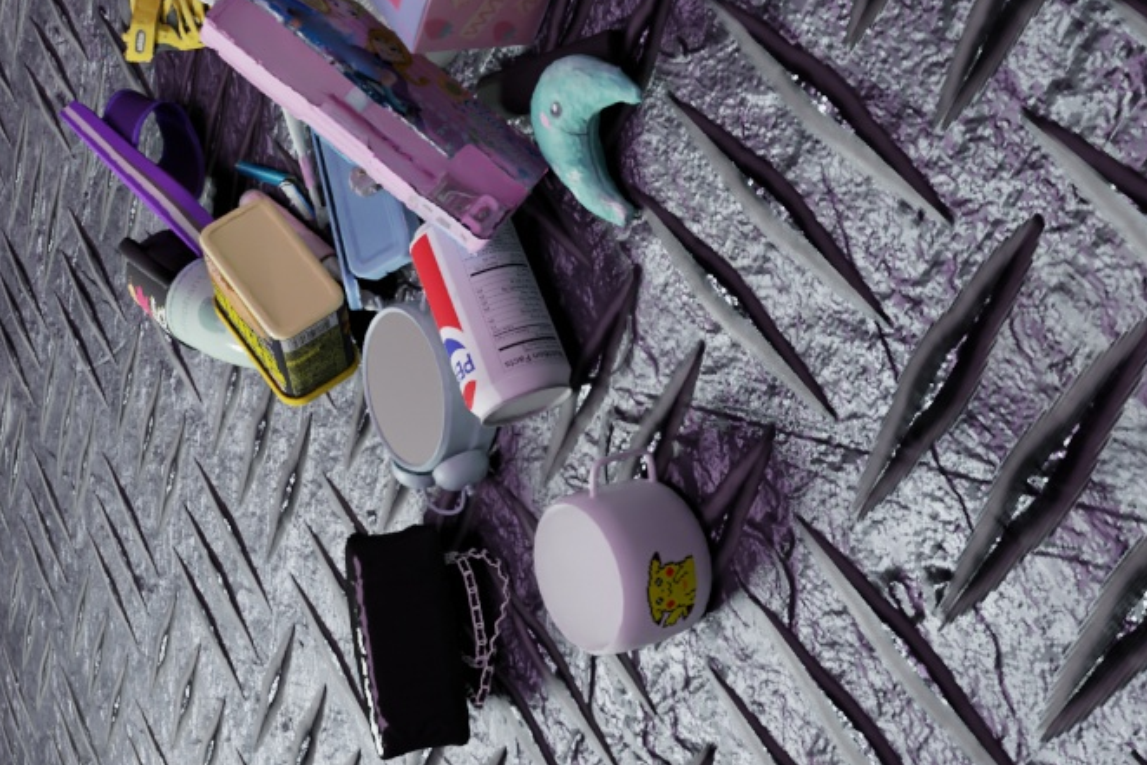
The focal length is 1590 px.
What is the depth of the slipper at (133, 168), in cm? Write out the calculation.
Edges: (61, 110), (198, 247)
True size across the line of sight ≈ 17.9 cm
Apparent size = sqrt((198 - 61)^2 + (247 - 110)^2) = 194 px
Depth = focal length * true size / apparent size = 1590 * 17.9 / 194 = 146.7 cm
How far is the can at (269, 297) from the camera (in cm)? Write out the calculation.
Edges: (225, 214), (344, 380)
True size across the line of sight ≈ 16.0 cm
Apparent size = sqrt((344 - 225)^2 + (380 - 214)^2) = 204 px
Depth = focal length * true size / apparent size = 1590 * 16.0 / 204 = 124.7 cm
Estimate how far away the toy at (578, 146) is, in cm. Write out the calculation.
Edges: (595, 56), (589, 212)
True size across the line of sight ≈ 9.2 cm
Apparent size = sqrt((595 - 589)^2 + (212 - 56)^2) = 156 px
Depth = focal length * true size / apparent size = 1590 * 9.2 / 156 = 93.8 cm
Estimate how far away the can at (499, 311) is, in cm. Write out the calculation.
Edges: (430, 224), (507, 423)
True size across the line of sight ≈ 13.8 cm
Apparent size = sqrt((507 - 430)^2 + (423 - 224)^2) = 213 px
Depth = focal length * true size / apparent size = 1590 * 13.8 / 213 = 103.0 cm
